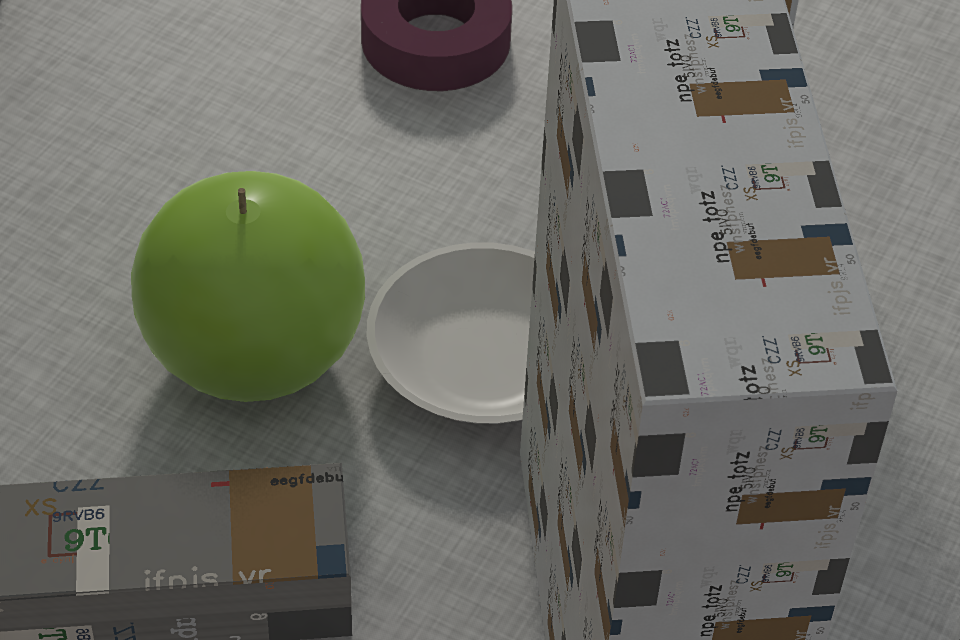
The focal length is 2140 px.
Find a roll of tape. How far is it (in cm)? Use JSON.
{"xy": [436, 50], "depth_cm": 86.4}
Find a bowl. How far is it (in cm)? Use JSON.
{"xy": [457, 331], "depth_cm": 78.6}
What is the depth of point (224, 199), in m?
0.728
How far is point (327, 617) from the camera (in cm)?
69.3
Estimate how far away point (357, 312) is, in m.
0.744
